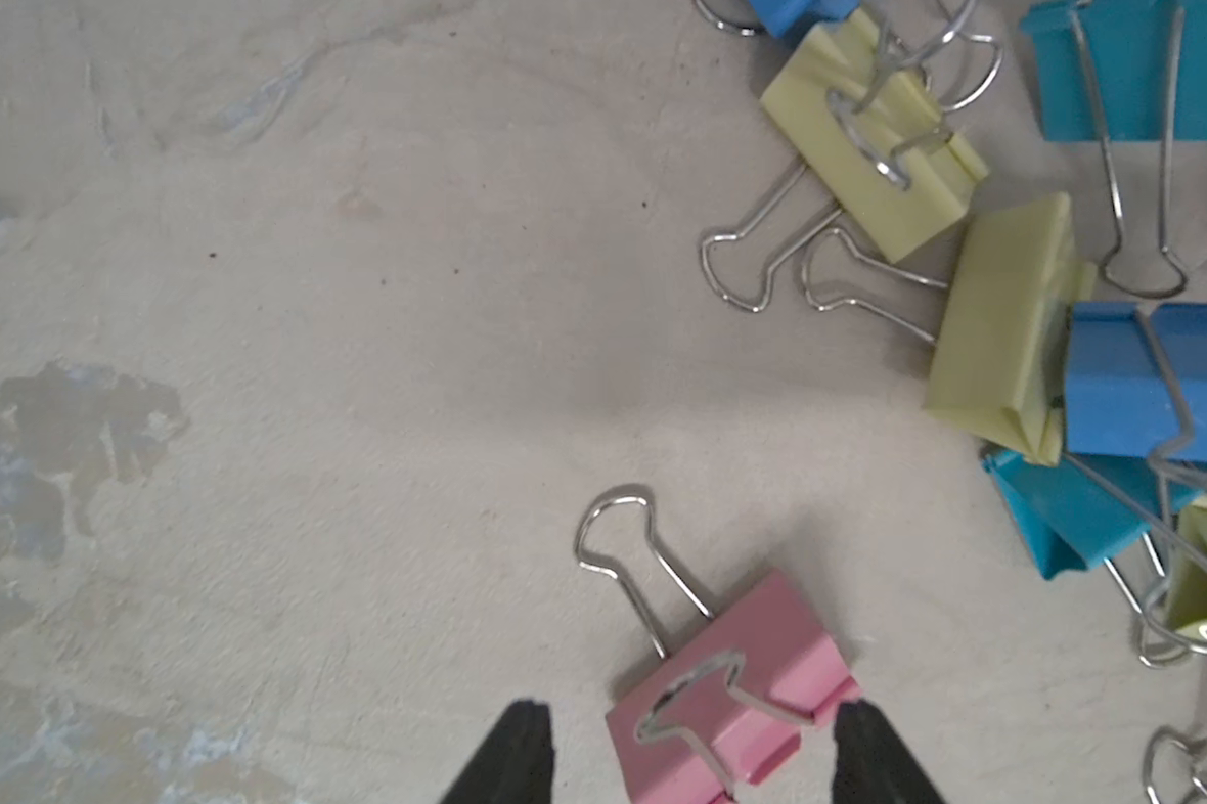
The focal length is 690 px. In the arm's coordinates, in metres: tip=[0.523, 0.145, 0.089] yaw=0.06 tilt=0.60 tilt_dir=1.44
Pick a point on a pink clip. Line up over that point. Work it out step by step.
Pink clip: pixel (727, 696)
Going straight down, the gripper lands at: (659, 617)
Error right in the picture ≈ 0.013 m
Error up in the picture ≈ -0.012 m
Picture right, in the arm's axes = (cos(yaw), sin(yaw)) = (cos(0.06), sin(0.06)) = (0.998, 0.060)
Picture up, in the arm's axes = (-sin(yaw), cos(yaw)) = (-0.060, 0.998)
Move = error right × picture right + error up × picture up = 0.013 × (0.998, 0.060) + (-0.012) × (-0.060, 0.998) = (0.014, -0.011) m
Target = tip + move = (0.523, 0.145) + (0.014, -0.011) = (0.537, 0.134) m
Length of the move = √(0.014² + (-0.011)²) = 0.018 m
Lined up already (within 0.02 m)? 0.018 < 0.02, so yes
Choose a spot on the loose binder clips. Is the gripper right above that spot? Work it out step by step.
Loose binder clips: pixel (1200, 386)
Going straight down, the gripper lands at: (659, 617)
Error right in the picture ≈ 0.103 m
Error up in the picture ≈ 0.051 m
Picture right, in the arm's axes = (cos(yaw), sin(yaw)) = (cos(0.06), sin(0.06)) = (0.998, 0.060)
Picture up, in the arm's axes = (-sin(yaw), cos(yaw)) = (-0.060, 0.998)
Move = error right × picture right + error up × picture up = 0.103 × (0.998, 0.060) + 0.051 × (-0.060, 0.998) = (0.100, 0.057) m
Target = tip + move = (0.523, 0.145) + (0.100, 0.057) = (0.623, 0.202) m
Length of the move = √(0.100² + 0.057²) = 0.115 m
Lined up (within 0.02 m)? 0.115 ≥ 0.02, so no
